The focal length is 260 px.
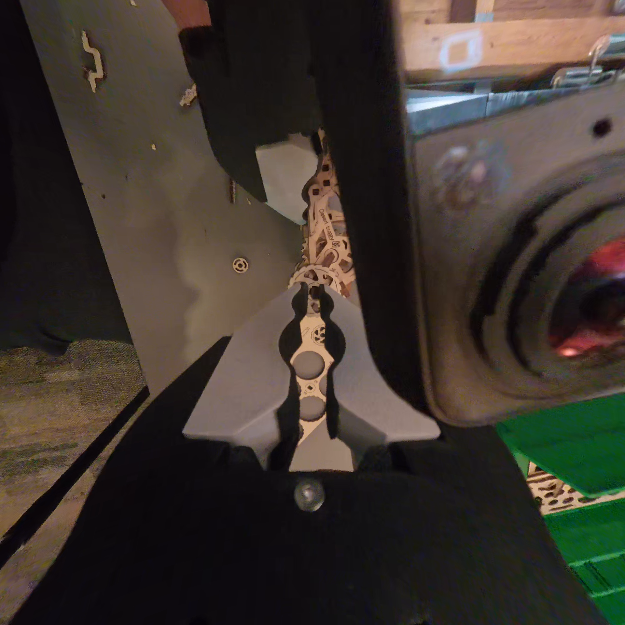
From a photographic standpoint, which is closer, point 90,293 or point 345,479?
point 345,479

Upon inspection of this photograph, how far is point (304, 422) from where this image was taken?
27.7cm

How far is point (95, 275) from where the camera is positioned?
0.23 metres

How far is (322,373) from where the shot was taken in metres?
0.26

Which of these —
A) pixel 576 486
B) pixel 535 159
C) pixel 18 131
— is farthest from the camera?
pixel 576 486

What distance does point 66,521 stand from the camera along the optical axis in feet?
3.82

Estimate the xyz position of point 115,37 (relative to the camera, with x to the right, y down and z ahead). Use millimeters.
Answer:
(-133, -185, 177)

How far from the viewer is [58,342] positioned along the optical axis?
0.29m

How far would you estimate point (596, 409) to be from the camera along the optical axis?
28.9cm

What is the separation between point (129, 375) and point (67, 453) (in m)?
0.45

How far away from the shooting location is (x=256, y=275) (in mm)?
233

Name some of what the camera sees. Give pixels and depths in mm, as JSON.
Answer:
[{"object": "wheel", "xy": [314, 275], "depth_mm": 156}, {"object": "model", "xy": [326, 219], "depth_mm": 165}]

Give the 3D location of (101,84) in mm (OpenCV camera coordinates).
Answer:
(-148, -159, 183)

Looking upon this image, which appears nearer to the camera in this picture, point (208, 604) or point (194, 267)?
point (208, 604)

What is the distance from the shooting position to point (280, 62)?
0.06 meters

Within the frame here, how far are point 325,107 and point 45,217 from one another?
0.904ft

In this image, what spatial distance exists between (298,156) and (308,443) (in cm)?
28.0

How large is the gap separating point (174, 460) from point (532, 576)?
0.07 meters
